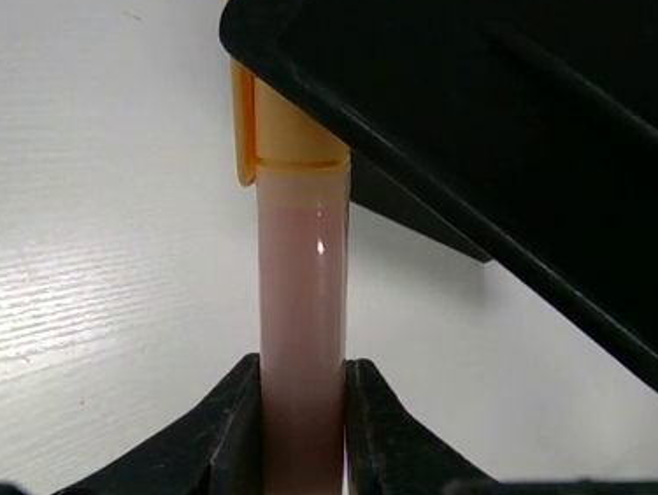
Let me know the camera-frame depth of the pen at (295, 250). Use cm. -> Around 11.1 centimetres.
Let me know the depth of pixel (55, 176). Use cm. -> Around 31.1 centimetres.
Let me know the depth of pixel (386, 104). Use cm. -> Around 9.2 centimetres.
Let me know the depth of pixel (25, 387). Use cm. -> Around 26.0 centimetres.
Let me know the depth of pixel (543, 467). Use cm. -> Around 45.5 centimetres.
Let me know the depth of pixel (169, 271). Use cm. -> Around 32.9 centimetres.
